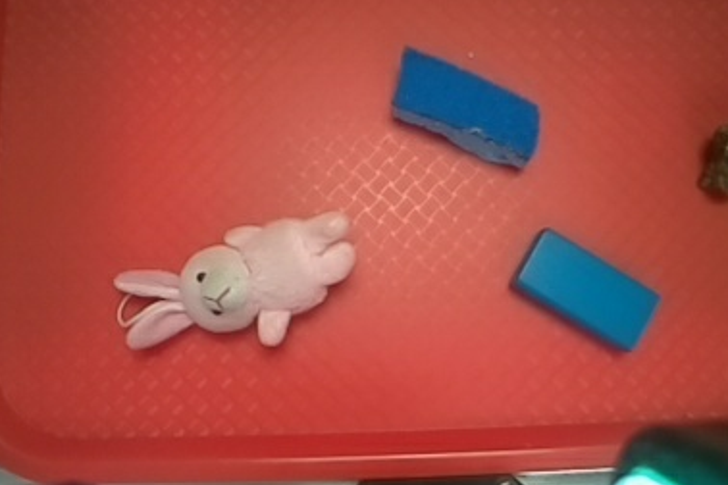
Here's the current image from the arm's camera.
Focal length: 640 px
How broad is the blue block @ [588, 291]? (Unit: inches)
about 1.2 inches
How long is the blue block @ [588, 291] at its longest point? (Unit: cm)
about 6.6 centimetres
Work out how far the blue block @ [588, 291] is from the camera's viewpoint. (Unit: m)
about 0.291 metres
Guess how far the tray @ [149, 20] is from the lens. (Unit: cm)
about 31.5 centimetres
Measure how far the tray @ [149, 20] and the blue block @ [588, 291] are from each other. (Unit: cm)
about 25.4 centimetres
